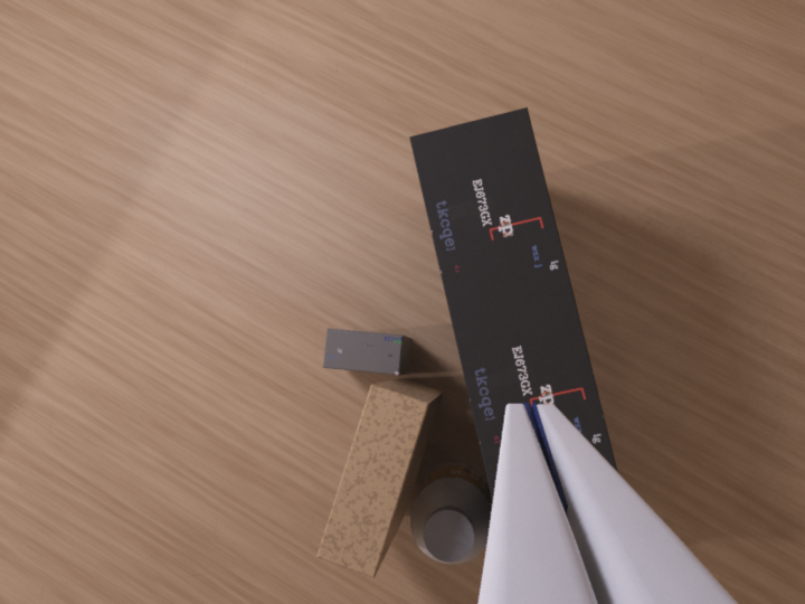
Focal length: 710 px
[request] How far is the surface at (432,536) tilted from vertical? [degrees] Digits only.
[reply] 90
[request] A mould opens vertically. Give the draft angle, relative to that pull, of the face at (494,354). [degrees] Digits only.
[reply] 90
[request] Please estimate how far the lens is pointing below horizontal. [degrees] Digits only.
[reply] 82
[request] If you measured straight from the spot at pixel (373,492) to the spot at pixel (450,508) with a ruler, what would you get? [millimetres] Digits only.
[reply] 61
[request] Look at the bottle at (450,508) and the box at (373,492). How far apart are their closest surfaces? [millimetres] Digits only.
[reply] 6
